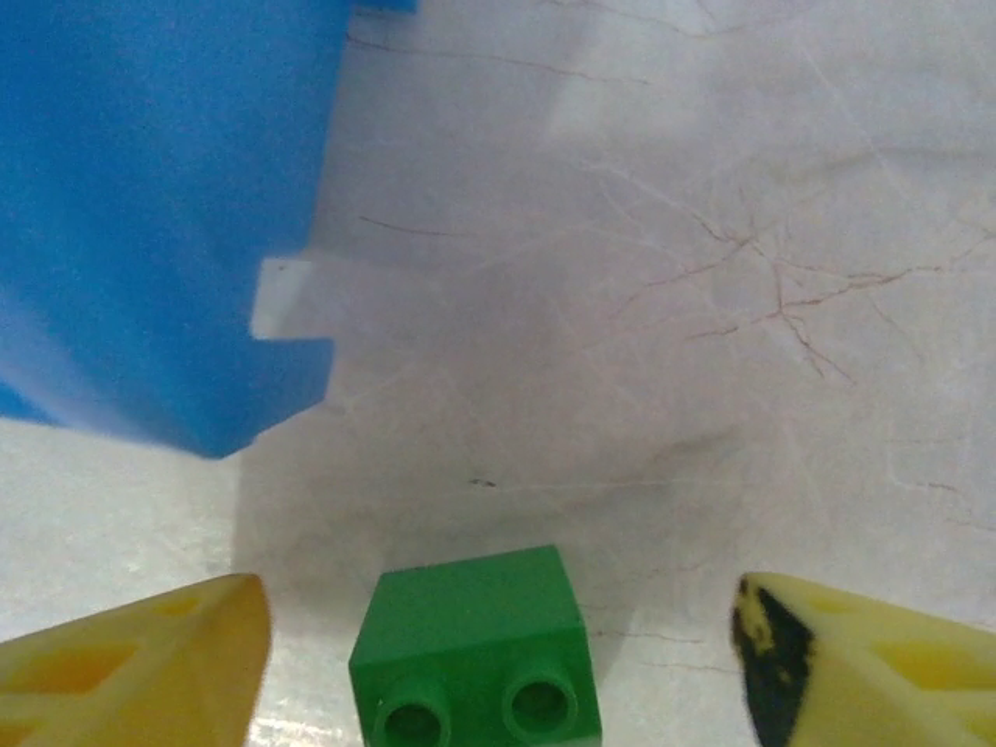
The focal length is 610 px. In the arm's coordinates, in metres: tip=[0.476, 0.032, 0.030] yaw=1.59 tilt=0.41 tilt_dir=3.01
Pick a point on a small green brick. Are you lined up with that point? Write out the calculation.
Small green brick: at (475, 655)
Spot straight below the gripper: (500, 606)
Gap right in the picture ≈ -0.004 m
Gap up in the picture ≈ -0.001 m
Picture right, in the arm's axes = (cos(yaw), sin(yaw)) = (cos(1.59), sin(1.59)) = (-0.019, 1.000)
Picture up, in the arm's axes = (-sin(yaw), cos(yaw)) = (-1.000, -0.019)
Move = gap right · picture right + gap up · picture up = -0.004 · (-0.019, 1.000) + (-0.001) · (-1.000, -0.019) = (0.001, -0.004) m
New position = tip + move = (0.476, 0.032) + (0.001, -0.004) = (0.477, 0.028) m
Length of the move = √(0.001² + (-0.004)²) = 0.004 m
Lined up (within 0.02 m)? 0.004 < 0.02, so yes
